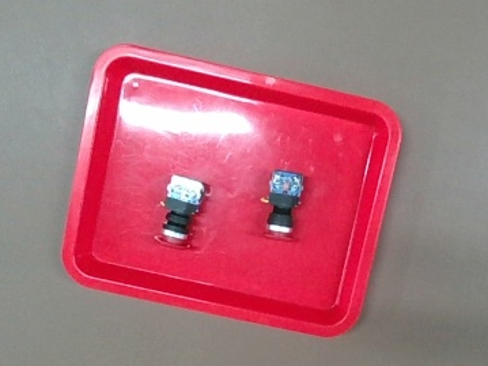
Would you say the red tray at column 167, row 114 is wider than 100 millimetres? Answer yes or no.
Yes
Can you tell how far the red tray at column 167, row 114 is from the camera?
Depth: 58.5 centimetres.
